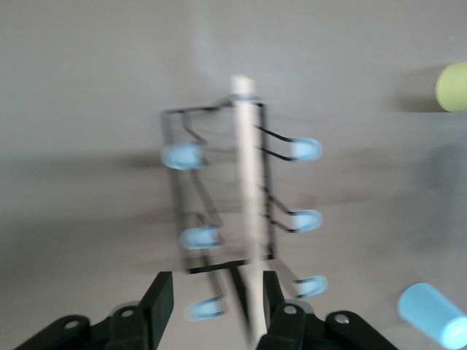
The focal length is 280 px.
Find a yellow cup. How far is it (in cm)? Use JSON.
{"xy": [451, 84], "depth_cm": 41.2}
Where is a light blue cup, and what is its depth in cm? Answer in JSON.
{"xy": [422, 305], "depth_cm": 46.2}
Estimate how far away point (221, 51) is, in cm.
36.5
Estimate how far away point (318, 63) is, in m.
0.393
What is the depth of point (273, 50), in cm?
37.7
